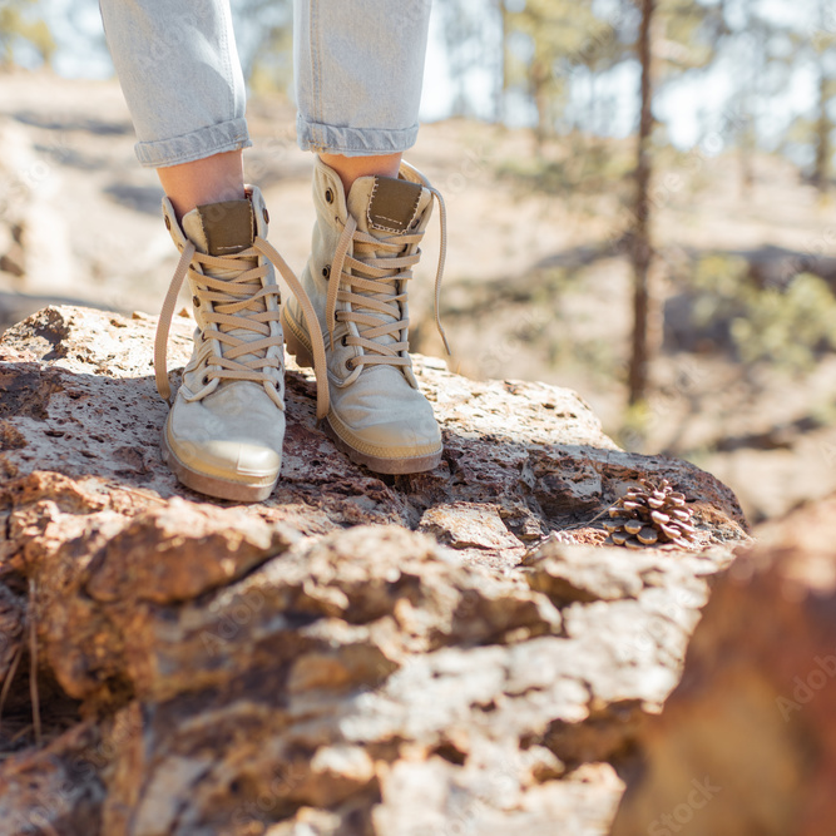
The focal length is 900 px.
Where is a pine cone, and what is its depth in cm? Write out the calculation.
Position in the image: (651, 517)
Endpoints: (603, 524), (689, 515)
Span in the image = √((689 - 603)² + (524 - 515)²) = 86 px
True span ≈ 7.5 cm
Depth = focal length × true span / span in the image = 900 × 7.5 / 86 = 78.5 cm
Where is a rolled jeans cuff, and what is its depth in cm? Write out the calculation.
Position in the image: (354, 139)
Endpoints: (298, 137), (415, 142)
Span in the image = √((415 - 298)² + (142 - 137)²) = 117 px
True span ≈ 10.1 cm
Depth = focal length × true span / span in the image = 900 × 10.1 / 117 = 77.7 cm
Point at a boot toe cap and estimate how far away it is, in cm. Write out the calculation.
Position in the image: (228, 459)
Endpoints: (172, 449), (280, 468)
Span in the image = √((280 - 172)² + (468 - 449)²) = 110 px
True span ≈ 8.8 cm
Depth = focal length × true span / span in the image = 900 × 8.8 / 110 = 72.0 cm
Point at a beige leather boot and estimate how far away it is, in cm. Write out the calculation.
Position in the image: (228, 354)
Endpoints: (228, 201), (231, 499)
Span in the image = √((231 - 228)² + (499 - 201)²) = 298 px
True span ≈ 25.8 cm
Depth = focal length × true span / span in the image = 900 × 25.8 / 298 = 77.9 cm
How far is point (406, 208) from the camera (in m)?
0.823
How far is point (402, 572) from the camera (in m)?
0.543
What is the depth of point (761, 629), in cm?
42.3
